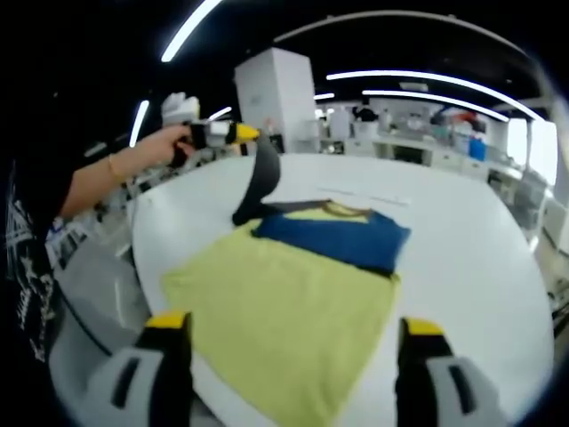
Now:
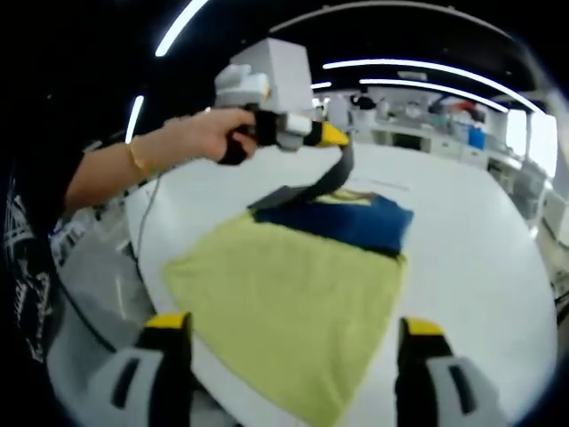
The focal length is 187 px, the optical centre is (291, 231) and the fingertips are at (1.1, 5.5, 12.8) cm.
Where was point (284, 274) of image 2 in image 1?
[278, 290]
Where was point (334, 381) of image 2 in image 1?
[322, 398]
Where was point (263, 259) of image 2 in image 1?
[259, 274]
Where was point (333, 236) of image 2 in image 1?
[329, 253]
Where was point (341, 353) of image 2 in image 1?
[330, 370]
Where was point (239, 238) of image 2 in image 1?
[237, 252]
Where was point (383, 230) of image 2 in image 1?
[378, 249]
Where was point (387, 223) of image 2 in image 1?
[382, 241]
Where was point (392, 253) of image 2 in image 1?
[386, 273]
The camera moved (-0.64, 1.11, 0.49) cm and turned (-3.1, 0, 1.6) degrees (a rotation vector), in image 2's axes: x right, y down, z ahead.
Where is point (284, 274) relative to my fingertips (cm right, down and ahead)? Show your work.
Same point in image 1: (278, 290)
Lens distortion: small
With the camera's turn undone = (278, 290) rotated by (3.1, 0, -1.6) degrees = (280, 279)
Parallax in y = 279 − 274 = 5 px, too small to triangulate
Depth by eye ≈ 25.9 cm
Right of the camera ≈ -1.1 cm
Down from the camera ≈ 6.1 cm
From the fingertips = (right, down, depth) − fingertips = (-1.1, 6.1, 25.9) − (1.1, 5.5, 12.8) = (-2.2, 0.6, 13.1) cm
Between the fingers? no
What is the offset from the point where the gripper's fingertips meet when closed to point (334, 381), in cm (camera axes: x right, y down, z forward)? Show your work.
Same point in image 1: (322, 398)
Lens distortion: too large to triangulate
Depth by eye ≈ 13.0 cm
Right of the camera ≈ 4.0 cm
Down from the camera ≈ 14.1 cm
From the fingertips = (right, down, depth) − fingertips = (4.0, 14.1, 13.0) − (1.1, 5.5, 12.8) = (2.9, 8.6, 0.2) cm
Between the fingers? no
